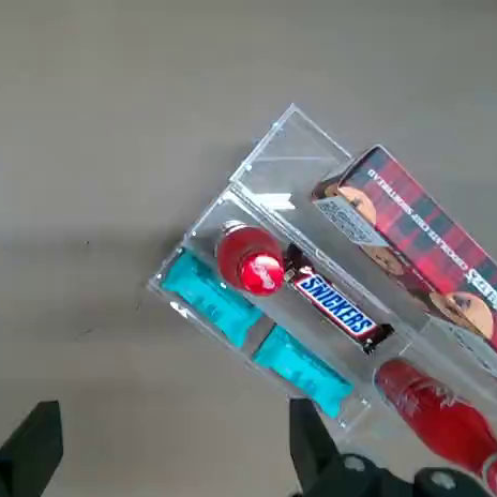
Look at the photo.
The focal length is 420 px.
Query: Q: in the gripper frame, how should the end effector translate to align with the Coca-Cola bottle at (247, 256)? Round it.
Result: 0.04 metres to the right; 0.04 metres up
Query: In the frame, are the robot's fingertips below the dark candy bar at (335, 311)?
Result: yes
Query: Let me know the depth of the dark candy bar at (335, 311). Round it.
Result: roughly 0.42 metres
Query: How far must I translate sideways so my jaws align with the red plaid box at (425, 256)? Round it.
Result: 0.16 metres to the right
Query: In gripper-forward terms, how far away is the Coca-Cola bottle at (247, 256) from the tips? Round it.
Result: roughly 0.11 metres
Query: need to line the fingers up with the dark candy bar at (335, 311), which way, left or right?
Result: right
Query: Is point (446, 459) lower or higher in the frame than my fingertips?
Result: lower
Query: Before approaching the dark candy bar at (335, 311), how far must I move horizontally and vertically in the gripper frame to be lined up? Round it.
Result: 0.14 metres to the right; 0.03 metres down
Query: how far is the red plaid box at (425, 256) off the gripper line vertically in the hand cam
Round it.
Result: 0.04 metres up
